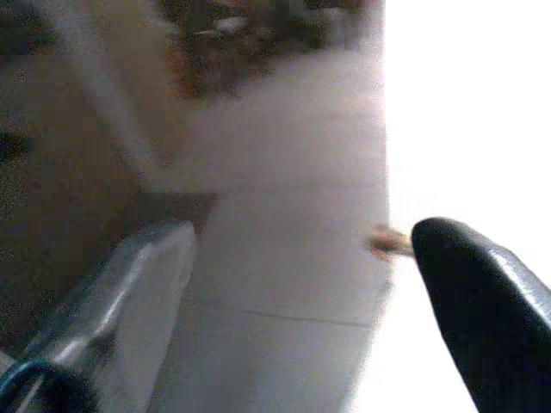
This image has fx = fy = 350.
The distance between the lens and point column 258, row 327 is 32.4 in.
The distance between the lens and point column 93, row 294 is 2.5 in.
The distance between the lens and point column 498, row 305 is 2.7 in.
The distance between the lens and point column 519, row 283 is 2.6 in.
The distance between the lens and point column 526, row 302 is 2.5 in.
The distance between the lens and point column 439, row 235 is 3.5 in.
